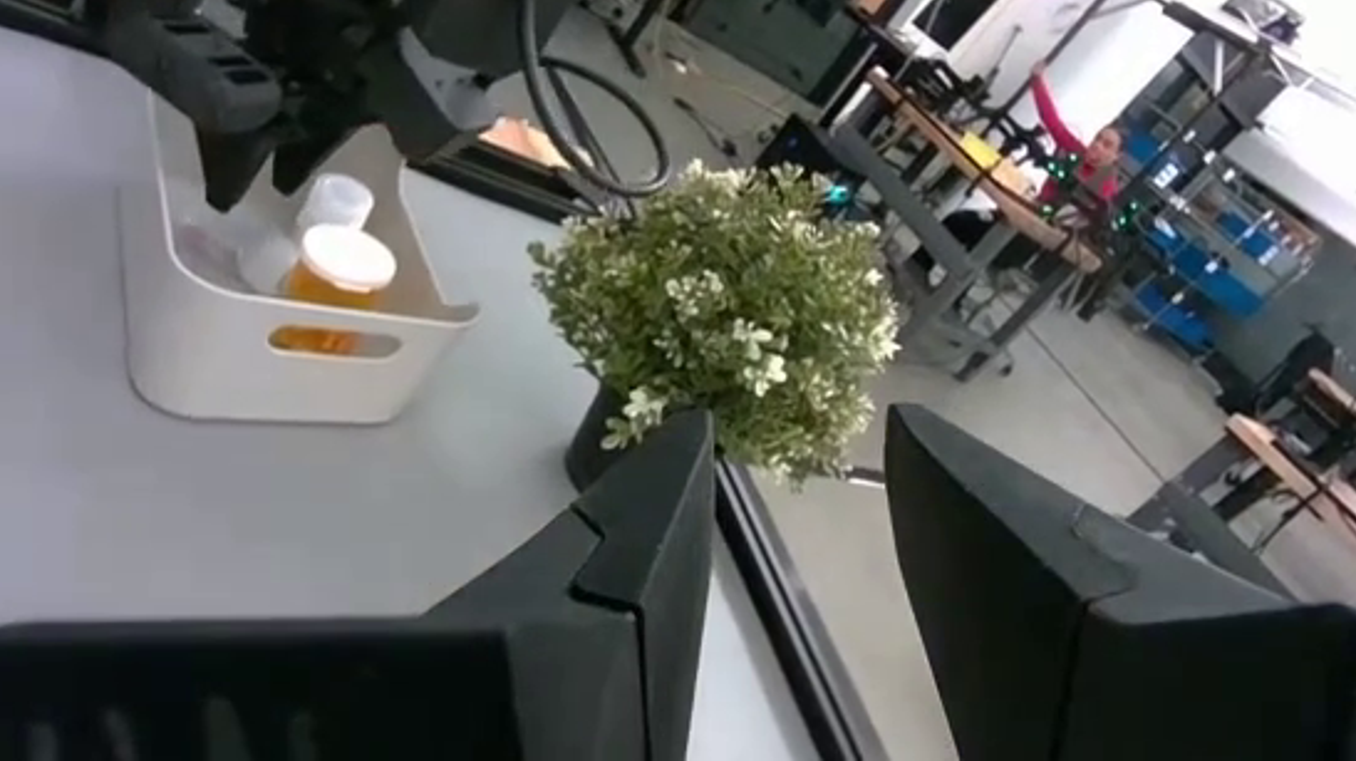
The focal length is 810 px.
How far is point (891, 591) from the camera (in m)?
2.117
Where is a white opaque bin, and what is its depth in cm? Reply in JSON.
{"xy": [209, 368], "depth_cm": 33.8}
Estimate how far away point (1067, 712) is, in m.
0.061
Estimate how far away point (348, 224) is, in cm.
42.6
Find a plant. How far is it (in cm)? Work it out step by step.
Position in the image: (722, 306)
Endpoints: (673, 183), (802, 481)
Size in pixels = √((802 − 673)² + (481 − 183)²) = 325 px
True size ≈ 16.0 cm
Depth = focal length × true size ÷ size in pixels = 810 × 16.0 ÷ 325 = 39.9 cm
